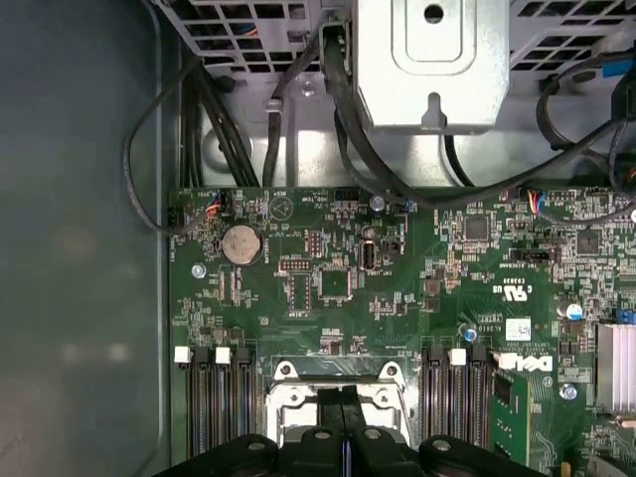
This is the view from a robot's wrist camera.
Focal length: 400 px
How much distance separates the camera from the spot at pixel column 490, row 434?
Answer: Depth: 19.8 cm.
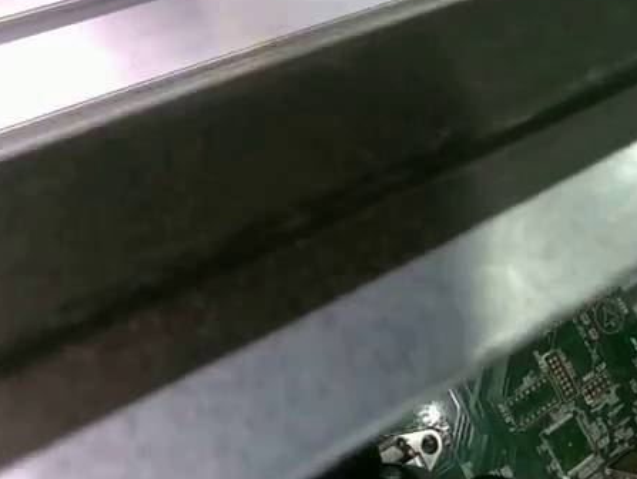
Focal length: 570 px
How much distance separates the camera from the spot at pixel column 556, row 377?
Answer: Depth: 19.8 cm.
